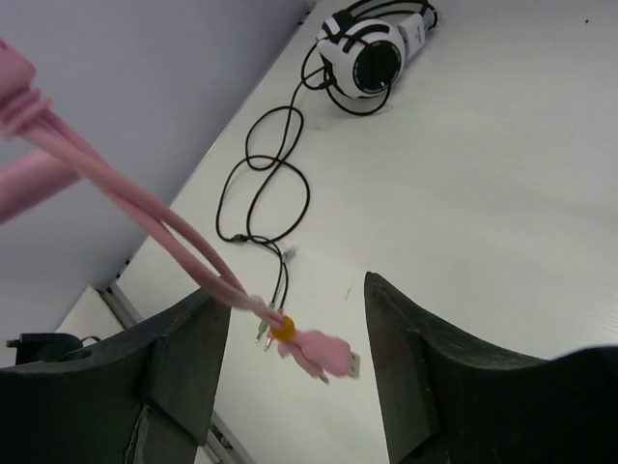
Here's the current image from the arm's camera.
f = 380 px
[request] The surface at (389,222): more than 20 cm from the lens or not?
[reply] yes
[request] The surface at (390,163): more than 100 cm from the lens or not?
[reply] no
[request] The surface at (378,364): more than 30 cm from the lens or not?
[reply] no
[request] The surface at (491,133): more than 90 cm from the lens or not?
[reply] no
[request] The surface at (370,427): more than 23 cm from the lens or not?
[reply] yes
[request] The surface at (123,240): more than 200 cm from the lens or not?
[reply] no
[request] the surface at (416,68) further than 24 cm from cam
[reply] yes
[request] Let me check the distance from the surface at (378,364) to the surface at (370,427). Report lengths in centimeters.
[reply] roughly 23.8 cm
